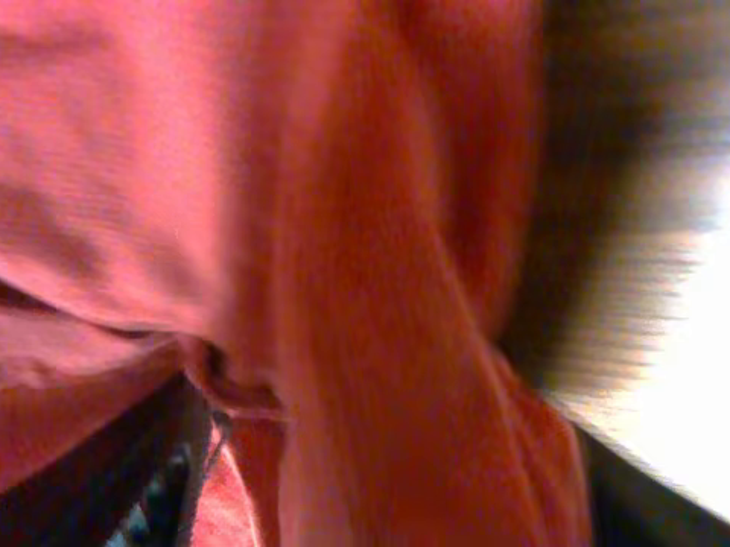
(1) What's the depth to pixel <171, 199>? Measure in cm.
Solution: Estimated at 8.1cm.
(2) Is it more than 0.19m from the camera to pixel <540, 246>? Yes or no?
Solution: no
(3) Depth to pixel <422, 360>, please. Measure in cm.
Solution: About 6.7cm.
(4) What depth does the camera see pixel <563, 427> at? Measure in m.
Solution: Maybe 0.076m.
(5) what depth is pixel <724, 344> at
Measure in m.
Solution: 0.078m or so.
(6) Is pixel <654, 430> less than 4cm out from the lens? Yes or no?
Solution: no
